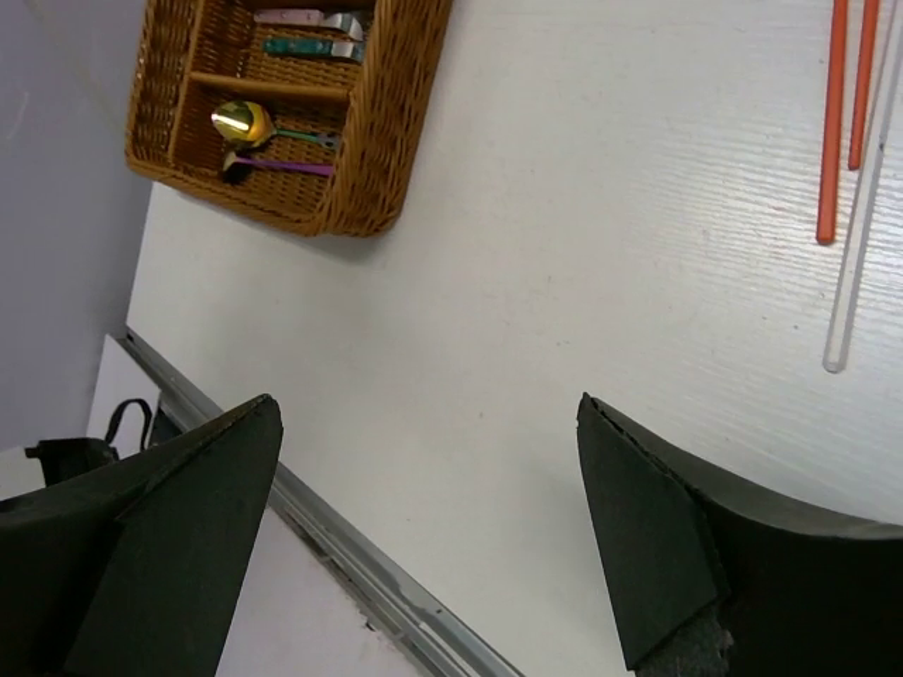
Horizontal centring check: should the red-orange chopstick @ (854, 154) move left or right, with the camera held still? Left
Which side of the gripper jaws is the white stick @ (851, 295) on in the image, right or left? Right
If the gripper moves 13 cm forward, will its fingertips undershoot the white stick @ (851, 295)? No
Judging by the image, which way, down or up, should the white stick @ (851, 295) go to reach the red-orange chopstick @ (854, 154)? Up
